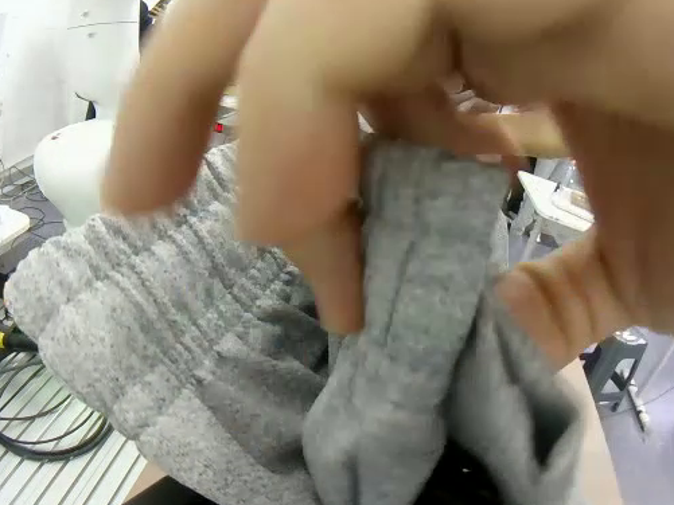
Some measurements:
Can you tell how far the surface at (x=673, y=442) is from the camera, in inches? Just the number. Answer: 73.8
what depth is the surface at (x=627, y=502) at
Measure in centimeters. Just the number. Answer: 151.9
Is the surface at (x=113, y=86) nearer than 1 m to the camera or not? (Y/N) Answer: Y
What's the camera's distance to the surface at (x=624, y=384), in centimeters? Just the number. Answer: 202.4
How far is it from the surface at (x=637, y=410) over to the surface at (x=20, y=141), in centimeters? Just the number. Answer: 395.5
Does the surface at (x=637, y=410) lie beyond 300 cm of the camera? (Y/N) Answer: N
